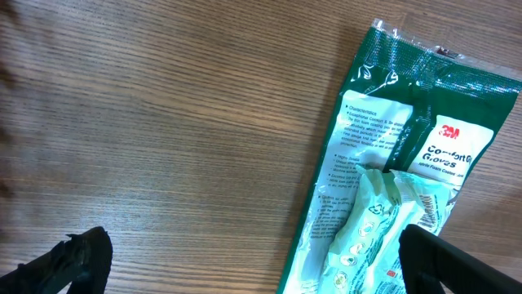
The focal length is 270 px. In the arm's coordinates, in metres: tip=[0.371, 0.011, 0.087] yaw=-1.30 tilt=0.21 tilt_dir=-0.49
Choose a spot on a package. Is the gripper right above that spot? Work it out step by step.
Package: at (425, 103)
Where the gripper would land: (240, 153)
Error right in the image ≈ 0.129 m
Error up in the image ≈ 0.036 m
Image right, in the arm's axes = (cos(yaw), sin(yaw)) = (cos(-1.30), sin(-1.30)) = (0.267, -0.964)
Image up, in the arm's axes = (-sin(yaw), cos(yaw)) = (0.964, 0.267)
Move = error right · image right + error up · image up = 0.129 · (0.267, -0.964) + 0.036 · (0.964, 0.267) = (0.069, -0.115) m
Target = tip + move = (0.371, 0.011) + (0.069, -0.115) = (0.440, -0.104) m
Length of the move = √(0.069² + (-0.115)²) = 0.134 m
Lined up (within 0.02 m)? 0.134 ≥ 0.02, so no
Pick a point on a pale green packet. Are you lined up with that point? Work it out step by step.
Pale green packet: at (361, 269)
Where the gripper would land: (240, 153)
Error right in the image ≈ 0.088 m
Error up in the image ≈ -0.087 m
Image right, in the arm's axes = (cos(yaw), sin(yaw)) = (cos(-1.30), sin(-1.30)) = (0.267, -0.964)
Image up, in the arm's axes = (-sin(yaw), cos(yaw)) = (0.964, 0.267)
Move = error right · image right + error up · image up = 0.088 · (0.267, -0.964) + (-0.087) · (0.964, 0.267) = (-0.060, -0.108) m
Target = tip + move = (0.371, 0.011) + (-0.060, -0.108) = (0.311, -0.097) m
Length of the move = √((-0.060)² + (-0.108)²) = 0.124 m
Lined up (within 0.02 m)? 0.124 ≥ 0.02, so no
